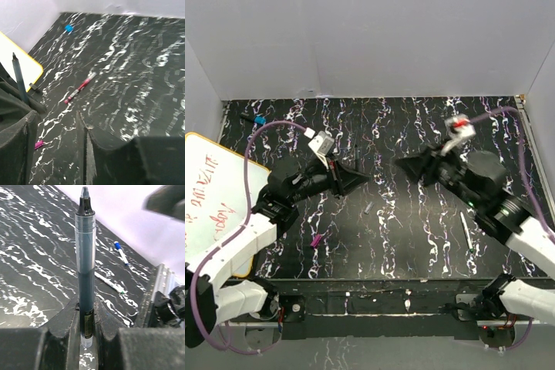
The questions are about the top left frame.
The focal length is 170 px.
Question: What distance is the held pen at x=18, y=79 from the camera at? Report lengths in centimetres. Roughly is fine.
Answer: 21 centimetres.

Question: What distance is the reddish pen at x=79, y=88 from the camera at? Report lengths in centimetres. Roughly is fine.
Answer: 55 centimetres.

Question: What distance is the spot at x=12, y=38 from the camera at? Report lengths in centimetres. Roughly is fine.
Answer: 72 centimetres.

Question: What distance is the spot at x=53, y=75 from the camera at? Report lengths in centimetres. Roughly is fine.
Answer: 63 centimetres.

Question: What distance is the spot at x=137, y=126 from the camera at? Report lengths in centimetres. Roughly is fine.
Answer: 44 centimetres.

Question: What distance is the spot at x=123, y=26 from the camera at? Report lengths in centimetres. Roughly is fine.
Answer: 66 centimetres.

